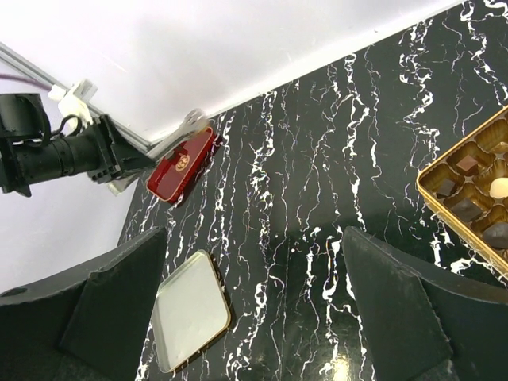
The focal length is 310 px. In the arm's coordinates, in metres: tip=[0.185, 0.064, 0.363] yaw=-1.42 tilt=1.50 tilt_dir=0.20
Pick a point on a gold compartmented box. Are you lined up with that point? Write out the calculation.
Gold compartmented box: at (454, 184)
Where the gripper would land if it went straight down: (419, 339)
Error right in the picture: about 0.102 m
Error up in the picture: about 0.177 m
Picture right, in the arm's axes = (cos(yaw), sin(yaw)) = (cos(-1.42), sin(-1.42)) = (0.150, -0.989)
Picture up, in the arm's axes = (-sin(yaw), cos(yaw)) = (0.989, 0.150)
Move = error right * picture right + error up * picture up = 0.102 * (0.150, -0.989) + 0.177 * (0.989, 0.150) = (0.190, -0.074) m
Target = tip + move = (0.185, 0.064) + (0.190, -0.074) = (0.375, -0.010) m
Distance to move = sqrt(0.190^2 + (-0.074)^2) = 0.204 m
Lined up (within 0.02 m)? 0.204 >= 0.02, so no
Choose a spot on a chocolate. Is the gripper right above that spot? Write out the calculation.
Chocolate: at (464, 209)
Where the gripper would land if it went straight down: (419, 339)
Error right in the picture: about 0.101 m
Error up in the picture: about 0.136 m
Picture right, in the arm's axes = (cos(yaw), sin(yaw)) = (cos(-1.42), sin(-1.42)) = (0.150, -0.989)
Picture up, in the arm's axes = (-sin(yaw), cos(yaw)) = (0.989, 0.150)
Move = error right * picture right + error up * picture up = 0.101 * (0.150, -0.989) + 0.136 * (0.989, 0.150) = (0.150, -0.079) m
Target = tip + move = (0.185, 0.064) + (0.150, -0.079) = (0.335, -0.015) m
Distance to move = sqrt(0.150^2 + (-0.079)^2) = 0.170 m
Lined up (within 0.02 m)? 0.170 >= 0.02, so no
